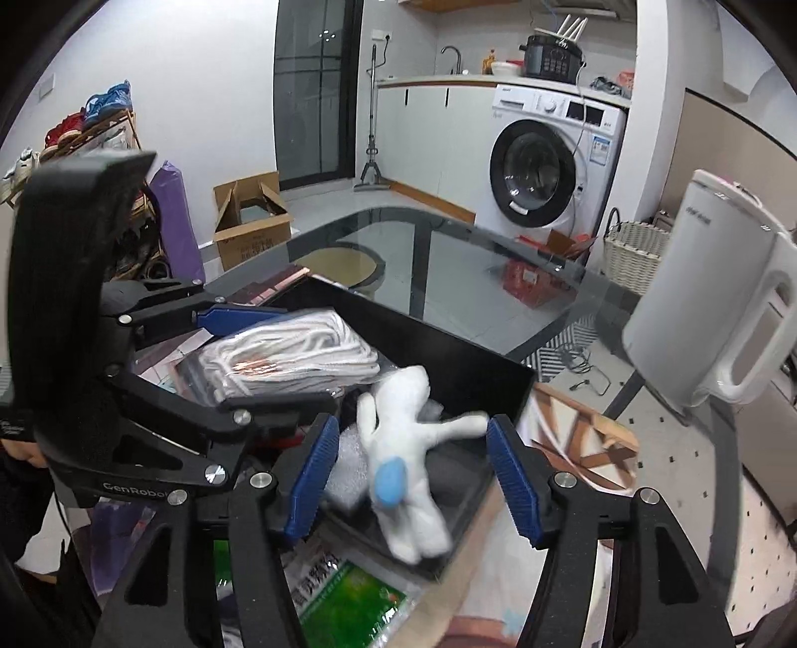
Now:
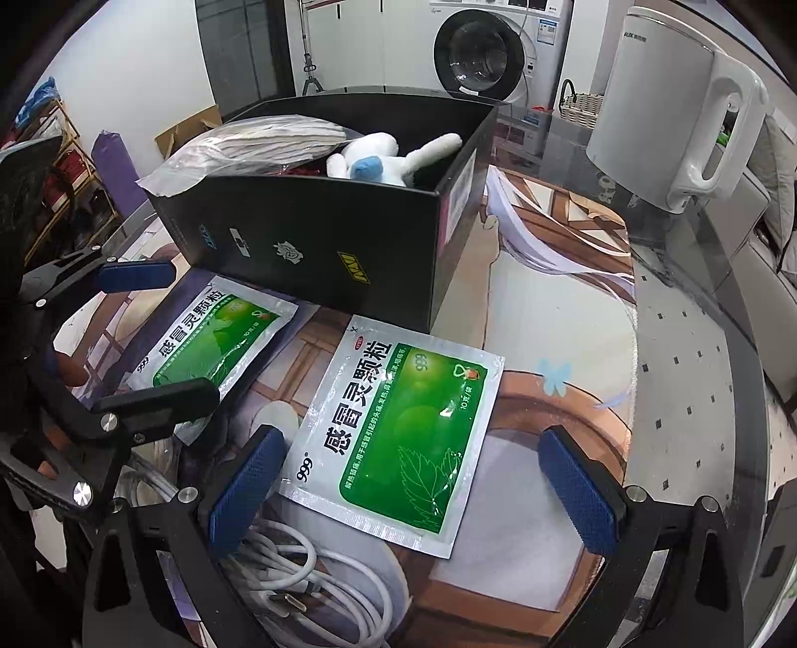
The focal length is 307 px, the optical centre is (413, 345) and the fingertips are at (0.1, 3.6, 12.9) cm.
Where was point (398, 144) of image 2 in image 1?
[430, 387]
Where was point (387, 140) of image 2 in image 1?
[418, 387]
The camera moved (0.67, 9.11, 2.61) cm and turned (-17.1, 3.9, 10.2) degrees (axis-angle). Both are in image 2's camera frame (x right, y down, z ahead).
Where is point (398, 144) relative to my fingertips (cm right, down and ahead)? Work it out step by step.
In image 1: (430, 387)
Lens distortion: too large to triangulate
Estimated depth ≈ 16.7 cm
Right of the camera ≈ -1.0 cm
Down from the camera ≈ -13.0 cm
Offset = (right, down, depth) − fingertips = (-1.0, -13.0, 16.7) − (0.1, 3.6, 12.9) = (-1.1, -16.6, 3.8) cm
Between the fingers? no
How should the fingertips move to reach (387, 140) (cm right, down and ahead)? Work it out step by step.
In image 1: (418, 387)
Lens distortion: too large to triangulate
Estimated depth ≈ 14.7 cm
Right of the camera ≈ -1.5 cm
Down from the camera ≈ -11.8 cm
Offset = (right, down, depth) − fingertips = (-1.5, -11.8, 14.7) − (0.1, 3.6, 12.9) = (-1.6, -15.4, 1.8) cm
Between the fingers? no
